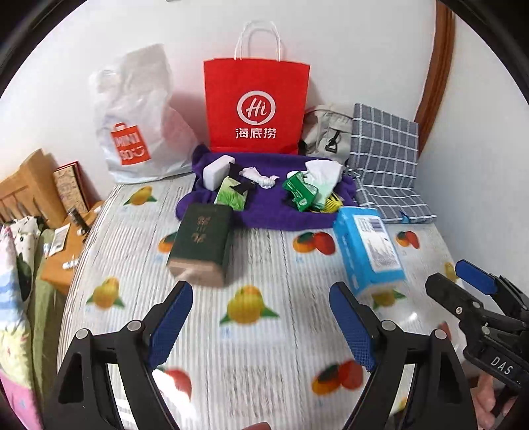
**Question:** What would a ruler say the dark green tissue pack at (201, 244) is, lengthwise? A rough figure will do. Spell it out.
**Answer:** thirteen centimetres

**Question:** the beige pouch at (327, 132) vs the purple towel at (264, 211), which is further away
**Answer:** the beige pouch

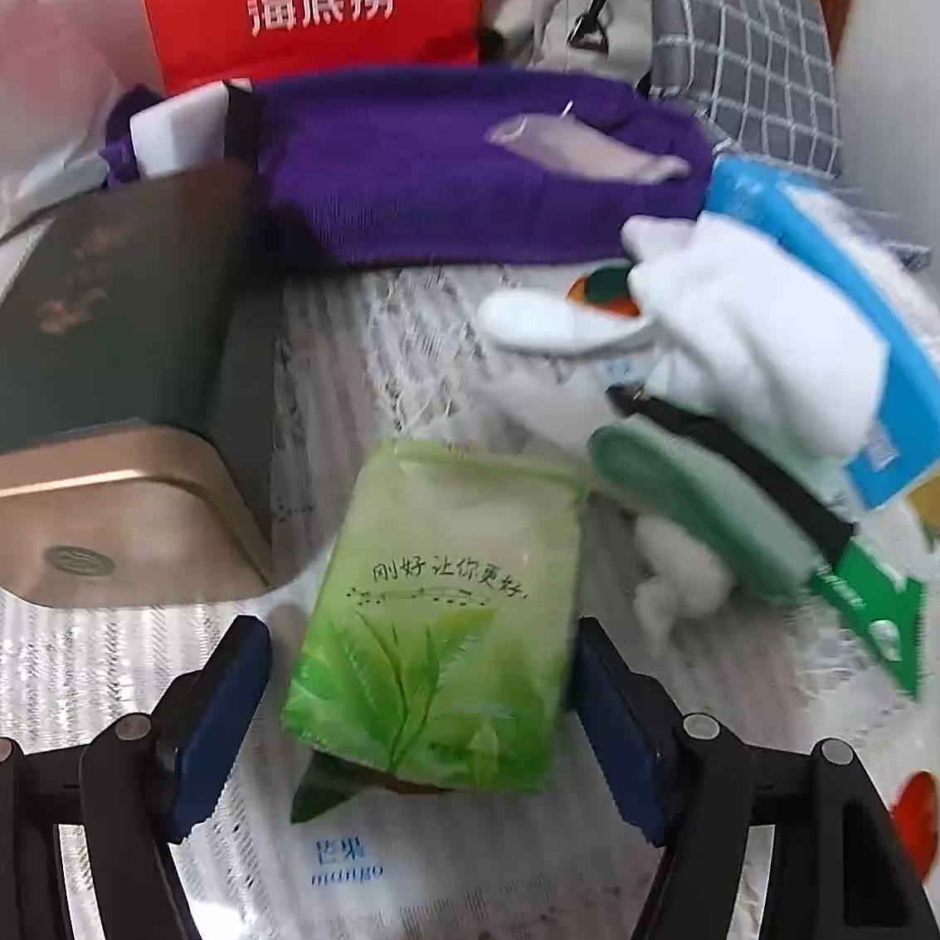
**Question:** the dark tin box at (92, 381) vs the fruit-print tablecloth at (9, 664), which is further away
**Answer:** the fruit-print tablecloth

